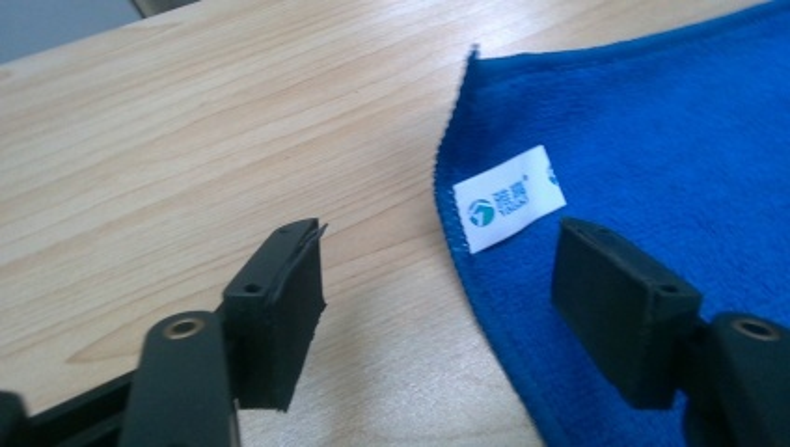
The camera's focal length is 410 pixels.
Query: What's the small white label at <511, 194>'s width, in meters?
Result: 0.023 meters
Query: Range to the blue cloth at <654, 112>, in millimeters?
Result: 146 millimeters
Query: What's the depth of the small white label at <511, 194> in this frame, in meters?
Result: 0.129 meters
